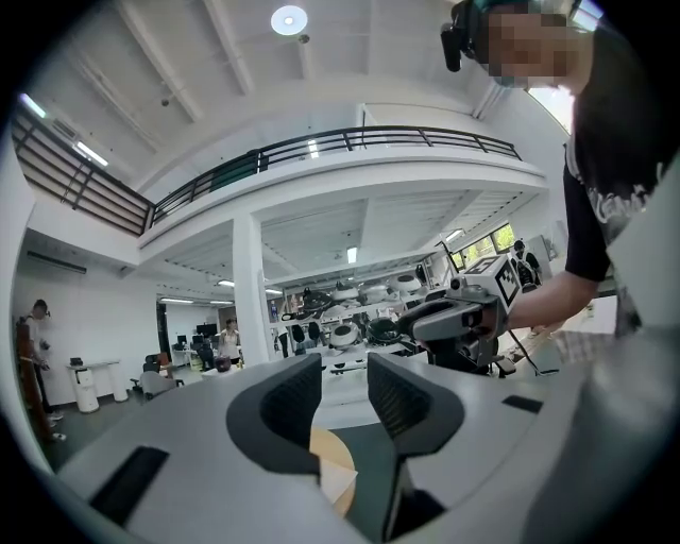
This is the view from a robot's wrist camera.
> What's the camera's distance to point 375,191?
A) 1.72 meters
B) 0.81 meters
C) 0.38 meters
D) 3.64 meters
A) 1.72 meters
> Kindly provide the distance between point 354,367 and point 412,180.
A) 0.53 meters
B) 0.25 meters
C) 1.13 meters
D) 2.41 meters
D) 2.41 meters
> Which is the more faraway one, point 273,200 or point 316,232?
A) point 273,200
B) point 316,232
B) point 316,232
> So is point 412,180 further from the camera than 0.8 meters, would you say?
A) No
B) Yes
B) Yes
